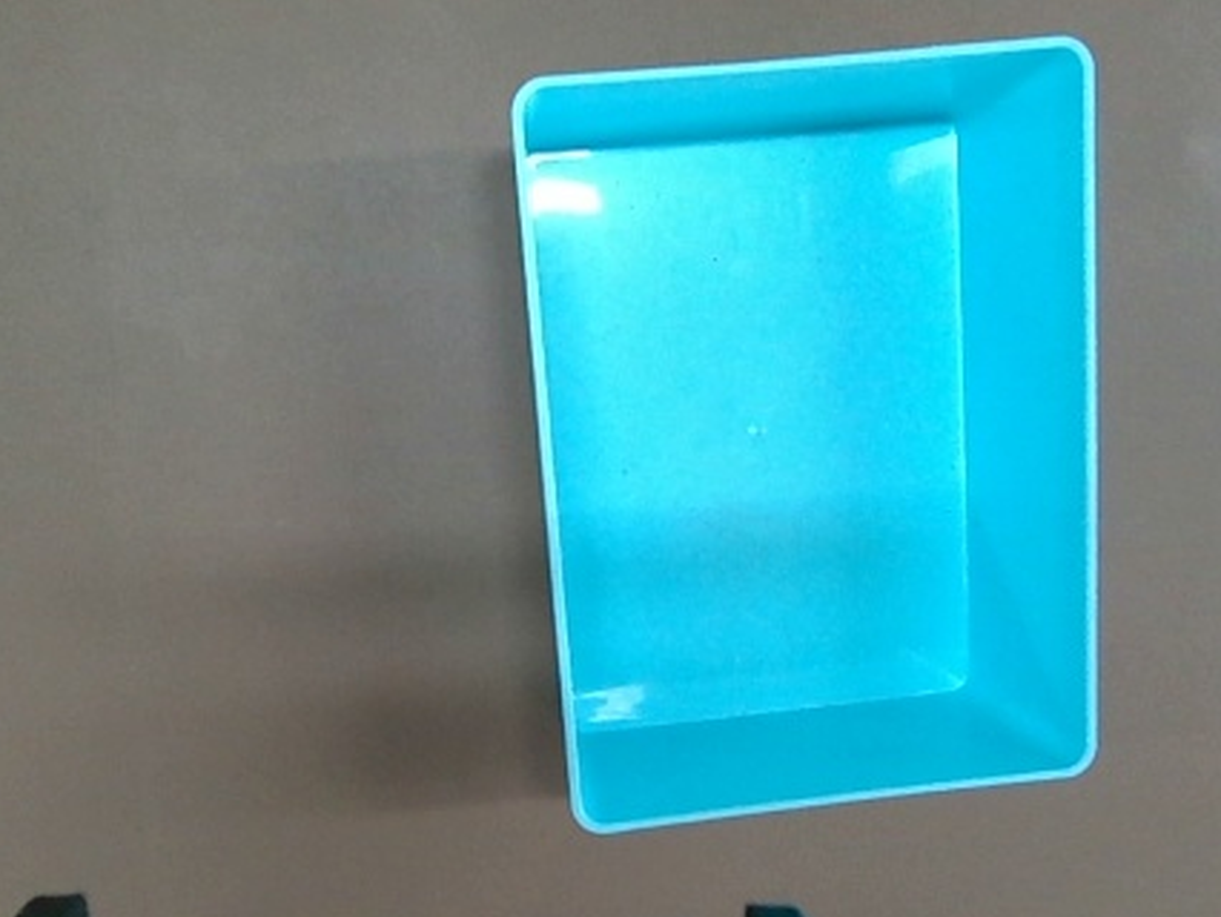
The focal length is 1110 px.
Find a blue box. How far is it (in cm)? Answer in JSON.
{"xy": [815, 273], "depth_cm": 56.1}
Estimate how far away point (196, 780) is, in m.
0.578
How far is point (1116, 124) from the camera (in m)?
0.562
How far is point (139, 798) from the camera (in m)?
0.578
